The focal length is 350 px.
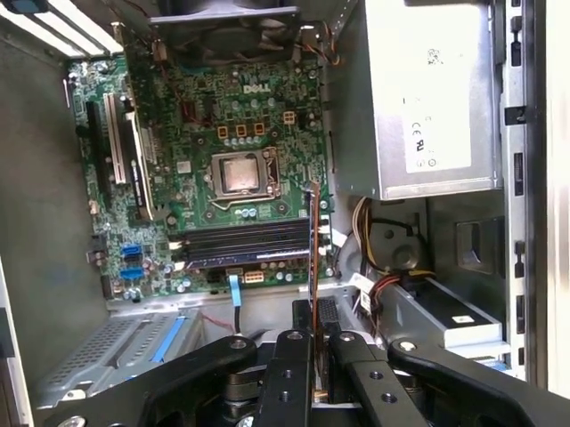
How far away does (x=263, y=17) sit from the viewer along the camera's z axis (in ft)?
0.71

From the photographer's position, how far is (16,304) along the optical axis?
0.818 feet

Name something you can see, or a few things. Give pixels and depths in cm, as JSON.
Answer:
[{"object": "green motherboard", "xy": [206, 116], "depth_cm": 35.1}]

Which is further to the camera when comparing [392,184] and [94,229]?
[94,229]

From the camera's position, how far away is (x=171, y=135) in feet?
1.16

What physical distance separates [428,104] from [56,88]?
32.7cm

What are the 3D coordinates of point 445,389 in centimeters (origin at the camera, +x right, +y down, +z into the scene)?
(4.4, 4.7, 9.6)

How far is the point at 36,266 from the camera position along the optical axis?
0.28 meters

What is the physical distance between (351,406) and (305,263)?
0.925 ft

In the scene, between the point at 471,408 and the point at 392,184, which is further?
the point at 392,184

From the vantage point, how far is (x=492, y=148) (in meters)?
0.22

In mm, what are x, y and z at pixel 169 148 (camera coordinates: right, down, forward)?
(-116, -69, 350)

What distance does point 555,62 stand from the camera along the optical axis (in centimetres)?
20.5

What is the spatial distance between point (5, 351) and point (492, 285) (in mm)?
323

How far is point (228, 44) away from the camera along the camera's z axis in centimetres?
26.1

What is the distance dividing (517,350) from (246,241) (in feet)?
0.80

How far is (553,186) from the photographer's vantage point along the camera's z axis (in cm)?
21.4
